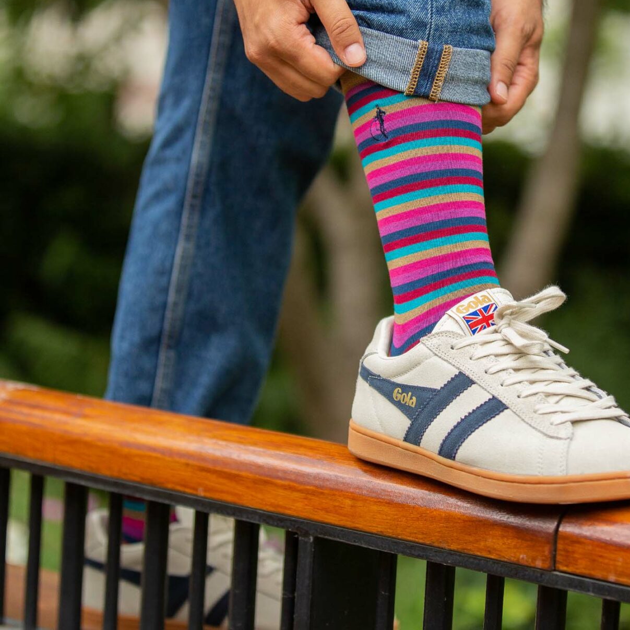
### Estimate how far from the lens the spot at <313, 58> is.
1061 millimeters

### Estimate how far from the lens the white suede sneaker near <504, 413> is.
996 millimeters

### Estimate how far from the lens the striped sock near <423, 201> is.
1071 millimeters

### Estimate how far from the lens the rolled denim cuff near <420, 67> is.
1049 millimeters

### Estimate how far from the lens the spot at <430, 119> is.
1068 millimeters

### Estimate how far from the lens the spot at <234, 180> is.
1367 millimeters

